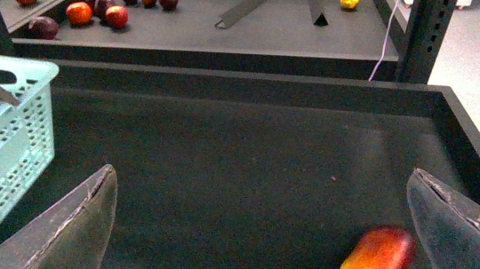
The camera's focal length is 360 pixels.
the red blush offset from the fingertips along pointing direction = 20.9 centimetres
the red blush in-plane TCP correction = 17.4 centimetres to the right, 33.0 centimetres down
